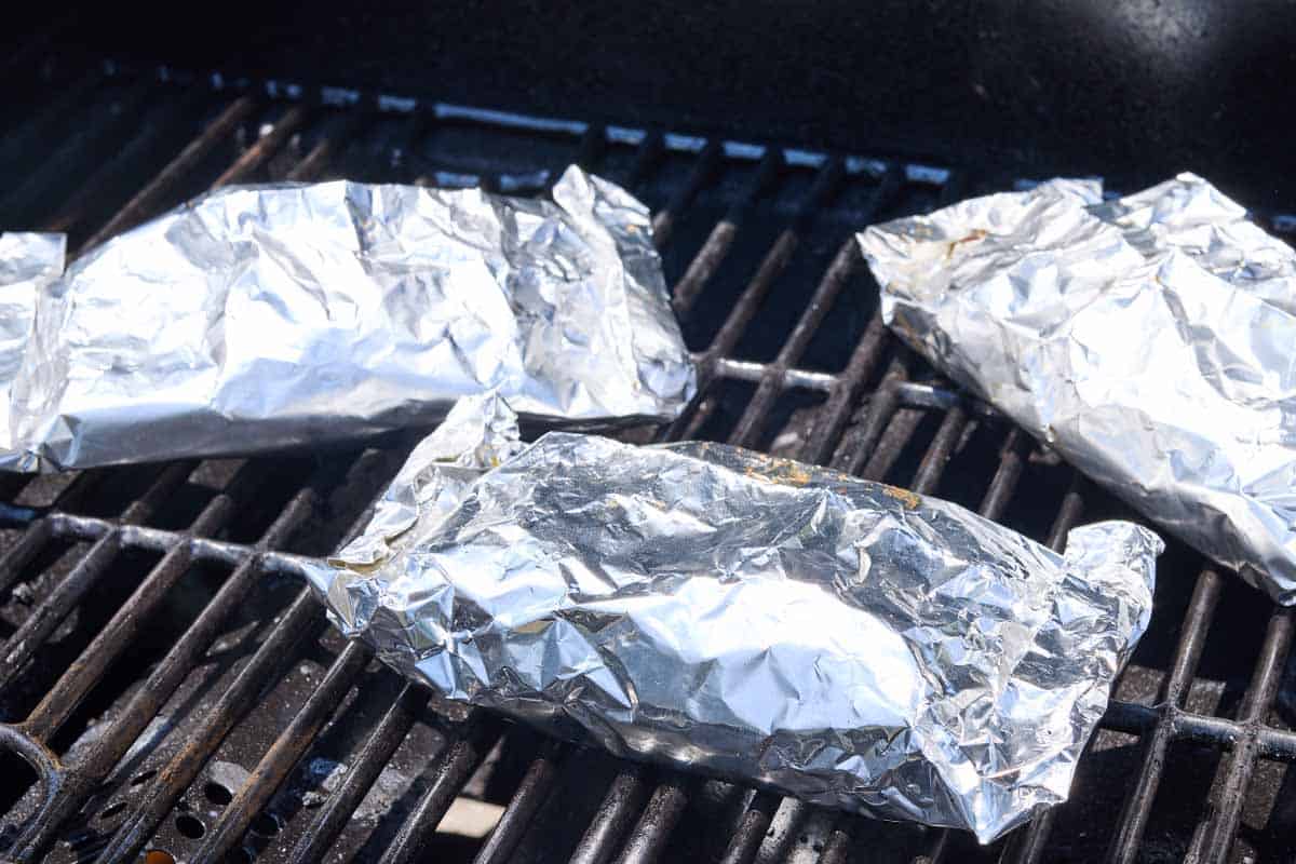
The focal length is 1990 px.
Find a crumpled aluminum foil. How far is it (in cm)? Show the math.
Location: (747, 615)
Edge pixels: (320, 563), (1110, 679)
Size in pixels = sqrt((1110 - 320)^2 + (679 - 563)^2) = 798 px
Actual size ≈ 23.0 cm
Depth = focal length * actual size / size in pixels = 1990 * 23.0 / 798 = 57.4 cm
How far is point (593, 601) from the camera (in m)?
0.57
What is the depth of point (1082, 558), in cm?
59.2
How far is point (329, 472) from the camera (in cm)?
70.7
